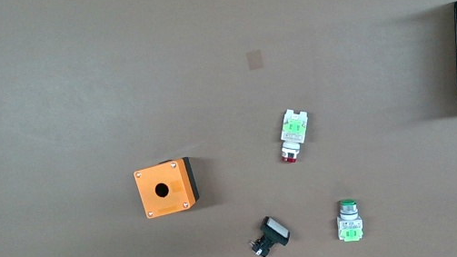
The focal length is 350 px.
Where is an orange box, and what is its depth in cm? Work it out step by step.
Pixel: (167, 186)
Opposite edges: (140, 195), (193, 180)
Size in the image = √((193 - 140)² + (195 - 180)²) = 55 px
Physical size ≈ 8.4 cm
Depth = focal length × physical size / size in the image = 350 × 8.4 / 55 = 53.5 cm
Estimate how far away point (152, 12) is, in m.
0.569
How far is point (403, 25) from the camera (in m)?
0.556
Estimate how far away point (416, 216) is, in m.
0.589
